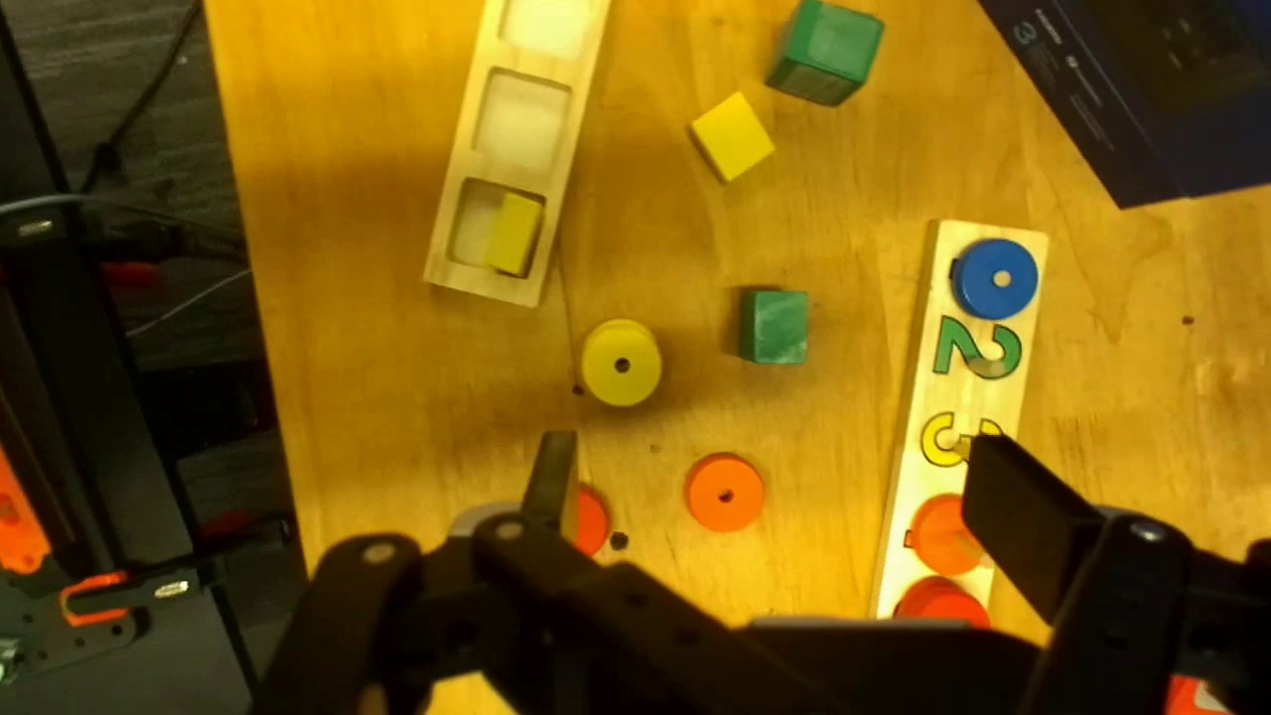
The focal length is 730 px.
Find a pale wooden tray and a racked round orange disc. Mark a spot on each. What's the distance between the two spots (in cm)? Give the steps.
Pale wooden tray: at (485, 281), depth: about 33.4 cm
Racked round orange disc: at (932, 536), depth: about 34.6 cm
Difference across the image: about 24.2 cm
Depth difference = 34.6 - 33.4 = 1.2 cm
Straight-line distance = sqrt(difference across the image^2 + depth difference^2) = sqrt(24.2^2 + 1.2^2) = 24.2 cm
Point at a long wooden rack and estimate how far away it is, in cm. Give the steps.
Location: (954, 395)
Edges: (902, 416), (1014, 433)
Apparent size = sqrt((1014 - 902)^2 + (433 - 416)^2) = 113 px
Actual size: about 5.5 cm
Depth = focal length * actual size / apparent size = 730 * 5.5 / 113 = 35.5 cm
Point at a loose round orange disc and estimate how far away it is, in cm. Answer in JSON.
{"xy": [723, 493], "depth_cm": 35.3}
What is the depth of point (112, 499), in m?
0.48
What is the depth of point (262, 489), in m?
1.09
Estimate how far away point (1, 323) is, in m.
0.46
